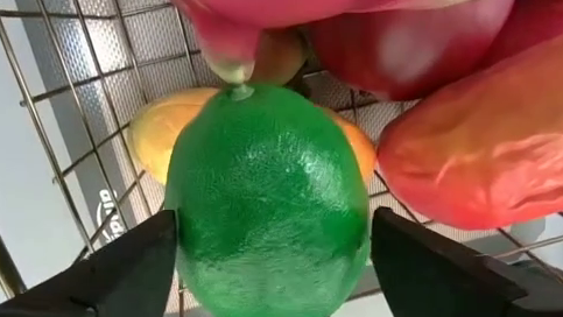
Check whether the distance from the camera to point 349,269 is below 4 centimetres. No
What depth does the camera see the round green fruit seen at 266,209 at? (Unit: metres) Roughly 0.094 metres from the viewpoint.
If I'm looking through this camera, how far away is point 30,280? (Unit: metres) 0.216 metres, roughly.
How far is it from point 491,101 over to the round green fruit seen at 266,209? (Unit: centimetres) The distance is about 8.9 centimetres.
